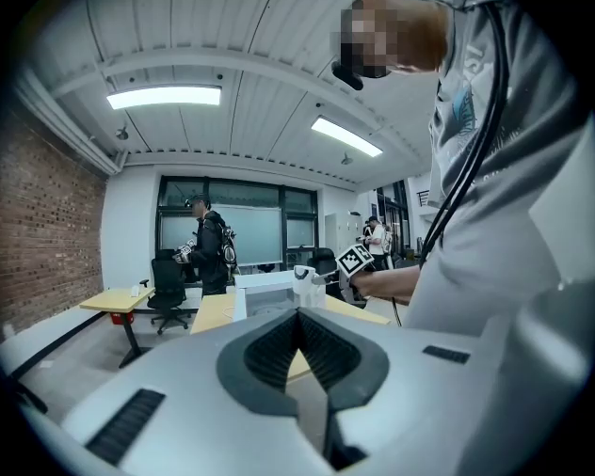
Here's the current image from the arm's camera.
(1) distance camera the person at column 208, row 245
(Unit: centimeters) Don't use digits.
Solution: one hundred twenty-three centimetres
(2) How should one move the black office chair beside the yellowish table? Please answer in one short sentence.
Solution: Hold it by the backrest and roll it gently across the floor.
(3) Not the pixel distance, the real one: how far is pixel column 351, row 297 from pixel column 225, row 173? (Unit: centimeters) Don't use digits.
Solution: two hundred ninety-eight centimetres
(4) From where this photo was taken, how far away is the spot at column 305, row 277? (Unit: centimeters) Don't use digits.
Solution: forty-five centimetres
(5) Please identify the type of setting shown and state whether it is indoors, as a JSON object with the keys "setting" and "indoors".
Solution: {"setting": "office or workshop", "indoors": true}
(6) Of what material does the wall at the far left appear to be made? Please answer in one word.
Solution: Brick
